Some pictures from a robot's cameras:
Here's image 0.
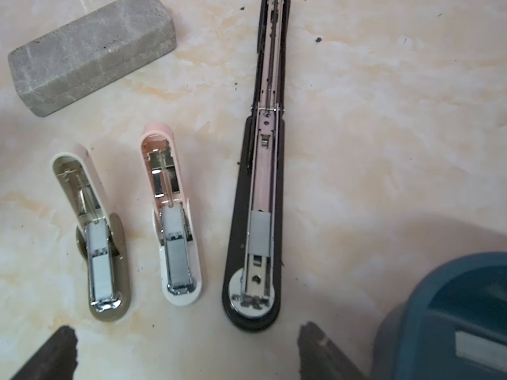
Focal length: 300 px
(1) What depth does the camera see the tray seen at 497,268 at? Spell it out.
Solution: sixteen centimetres
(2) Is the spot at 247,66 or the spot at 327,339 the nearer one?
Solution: the spot at 327,339
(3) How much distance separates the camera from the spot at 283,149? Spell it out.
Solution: twenty-four centimetres
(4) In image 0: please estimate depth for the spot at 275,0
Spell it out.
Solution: twenty-eight centimetres
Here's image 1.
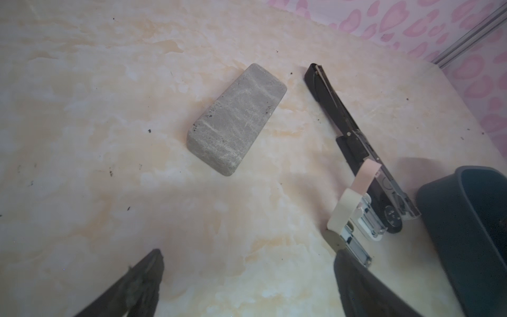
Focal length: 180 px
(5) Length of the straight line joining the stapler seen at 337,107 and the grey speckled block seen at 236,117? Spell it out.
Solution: nineteen centimetres
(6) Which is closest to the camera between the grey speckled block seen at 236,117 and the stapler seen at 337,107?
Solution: the grey speckled block
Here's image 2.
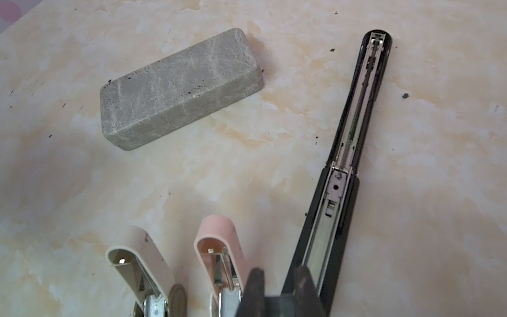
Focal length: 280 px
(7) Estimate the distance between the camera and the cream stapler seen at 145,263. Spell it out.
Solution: eighteen centimetres
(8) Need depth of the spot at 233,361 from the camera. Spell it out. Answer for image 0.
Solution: nineteen centimetres
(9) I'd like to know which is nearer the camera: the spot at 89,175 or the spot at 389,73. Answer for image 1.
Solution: the spot at 89,175
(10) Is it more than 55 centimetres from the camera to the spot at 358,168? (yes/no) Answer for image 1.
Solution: no
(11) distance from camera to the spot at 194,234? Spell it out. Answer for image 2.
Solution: twenty-five centimetres
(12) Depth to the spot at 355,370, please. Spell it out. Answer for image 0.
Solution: eight centimetres
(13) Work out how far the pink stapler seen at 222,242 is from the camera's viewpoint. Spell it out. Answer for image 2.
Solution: seventeen centimetres
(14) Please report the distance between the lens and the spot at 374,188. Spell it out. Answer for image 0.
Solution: twenty-four centimetres
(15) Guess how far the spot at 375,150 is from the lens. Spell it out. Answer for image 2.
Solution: twenty-three centimetres
